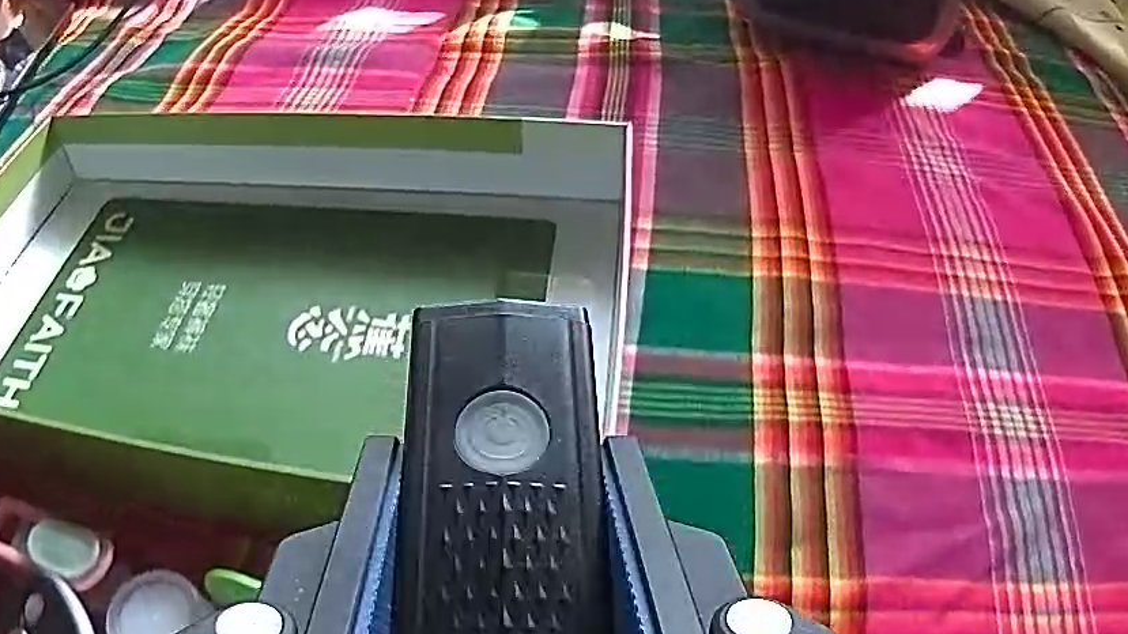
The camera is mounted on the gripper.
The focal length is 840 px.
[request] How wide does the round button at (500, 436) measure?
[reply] about 12 millimetres
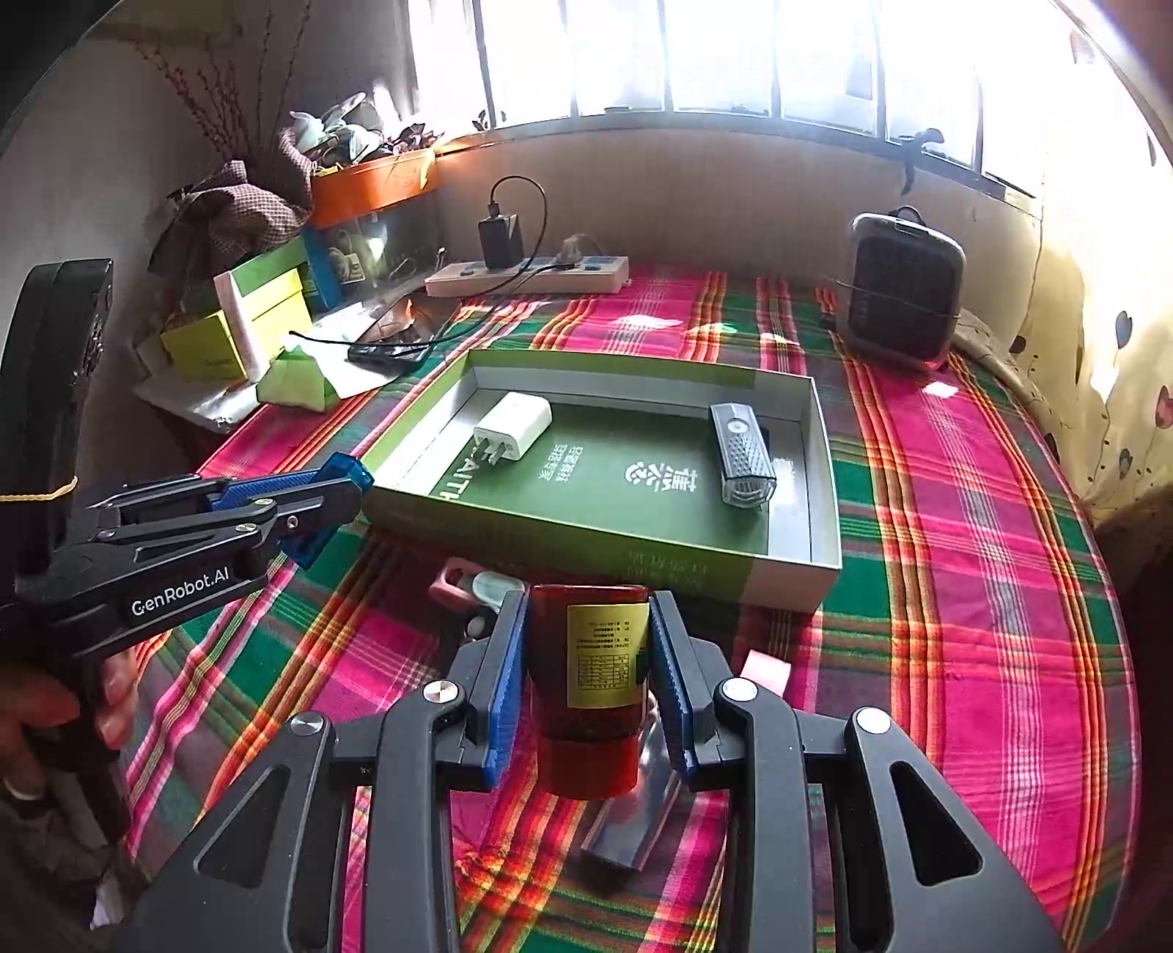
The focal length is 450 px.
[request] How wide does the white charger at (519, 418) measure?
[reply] about 47 millimetres
